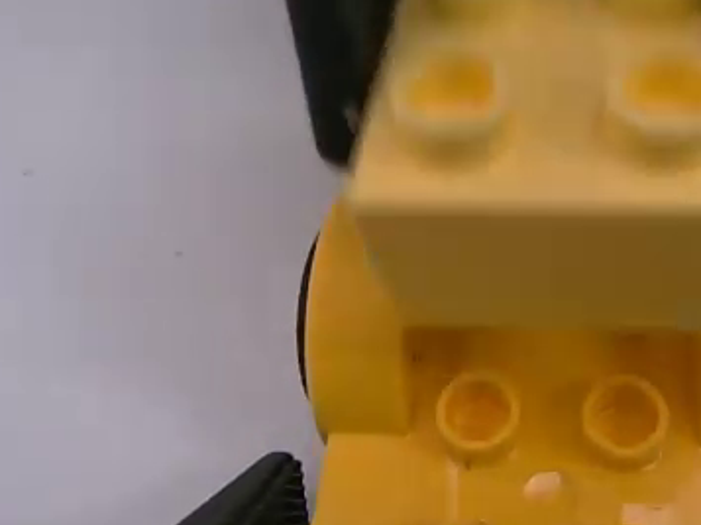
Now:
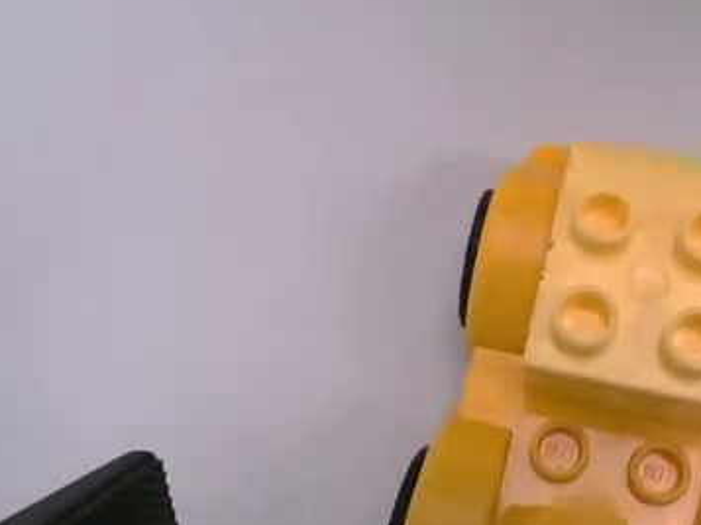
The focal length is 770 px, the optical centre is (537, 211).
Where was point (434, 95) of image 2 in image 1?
[283, 131]
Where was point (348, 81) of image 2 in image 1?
[172, 131]
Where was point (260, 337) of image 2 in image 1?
[46, 479]
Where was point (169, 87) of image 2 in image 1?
out of view
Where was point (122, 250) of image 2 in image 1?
out of view
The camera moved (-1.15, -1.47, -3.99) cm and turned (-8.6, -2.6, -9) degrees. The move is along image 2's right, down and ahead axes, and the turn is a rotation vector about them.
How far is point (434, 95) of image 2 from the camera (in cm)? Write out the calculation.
In image 1: (283, 131)
Lens distortion: small
Without the rotation = (283, 131) rotated by (8.6, 2.6, 9) degrees = (339, -23)
Shift in y = -23 - 95 = -118 px
Pixels from centre = -23 - 211 = -234 px
Depth = (focal length * move down - pixels from centre * move ahead) / shift = (770 * (-1.47) - (-234) * (-3.99)) / (-118) = (-1131.9 - 933.66) / (-118) = -2065.56 / (-118) = 17.5 cm
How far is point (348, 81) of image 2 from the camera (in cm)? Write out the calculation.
In image 1: (172, 131)
Lens distortion: small
Without the rotation = (172, 131) rotated by (8.6, 2.6, 9) degrees = (229, -40)
Shift in y = -40 - 81 = -121 px
Pixels from centre = -40 - 211 = -251 px
Depth = (focal length * move down - pixels from centre * move ahead) / shift = (770 * (-1.47) - (-251) * (-3.99)) / (-121) = (-1131.9 - 1001.49) / (-121) = -2133.39 / (-121) = 17.6 cm
